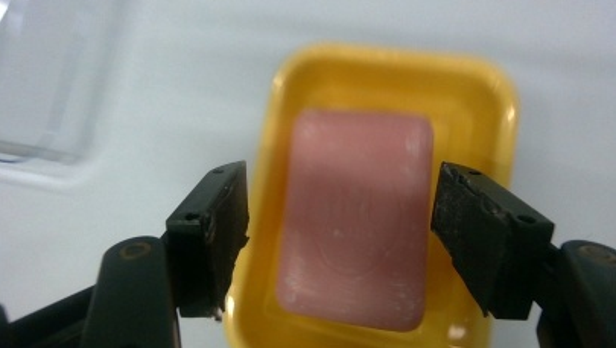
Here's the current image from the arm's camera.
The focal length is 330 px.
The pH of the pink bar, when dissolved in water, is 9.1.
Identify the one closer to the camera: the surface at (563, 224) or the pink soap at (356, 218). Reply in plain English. For the surface at (563, 224) versus the pink soap at (356, 218), closer to the camera is the pink soap at (356, 218).
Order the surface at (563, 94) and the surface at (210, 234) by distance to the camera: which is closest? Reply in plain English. Between the surface at (563, 94) and the surface at (210, 234), the one closer to the camera is the surface at (210, 234).
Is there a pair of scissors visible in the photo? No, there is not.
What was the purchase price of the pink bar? The price of the pink bar cannot be determined from the photo.
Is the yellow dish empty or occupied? It is occupied.
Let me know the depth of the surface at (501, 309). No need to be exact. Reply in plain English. The surface at (501, 309) sits 7 centimeters from the camera.
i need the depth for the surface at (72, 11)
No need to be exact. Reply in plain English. The camera depth at the surface at (72, 11) is 20 centimeters.
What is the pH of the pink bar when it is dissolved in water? The pH of the pink bar when dissolved in water is 9.1.
